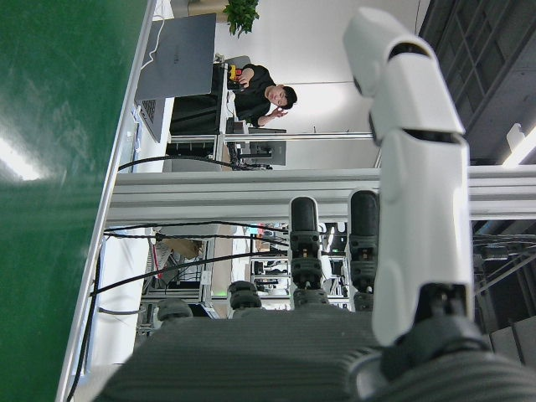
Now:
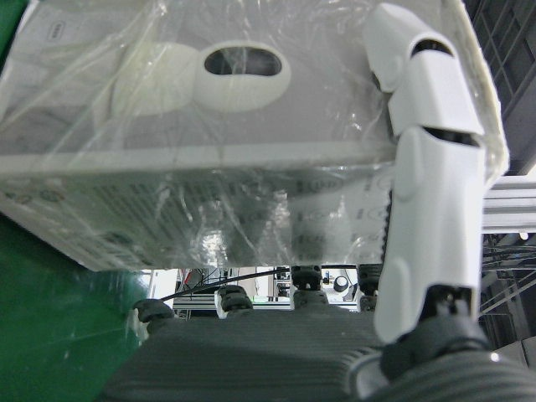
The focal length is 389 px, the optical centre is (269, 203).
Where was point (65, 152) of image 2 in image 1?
out of view
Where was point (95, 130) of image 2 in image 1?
out of view
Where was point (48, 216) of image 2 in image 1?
out of view
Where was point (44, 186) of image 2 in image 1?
out of view
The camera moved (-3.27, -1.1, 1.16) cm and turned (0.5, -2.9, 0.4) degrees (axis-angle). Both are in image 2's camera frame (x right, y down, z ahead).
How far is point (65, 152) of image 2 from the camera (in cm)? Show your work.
Same point in image 1: out of view, so can't triangulate
Estimated depth ≈ 10.5 cm
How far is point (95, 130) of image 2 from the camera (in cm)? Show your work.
Same point in image 1: out of view, so can't triangulate
Estimated depth ≈ 10.8 cm
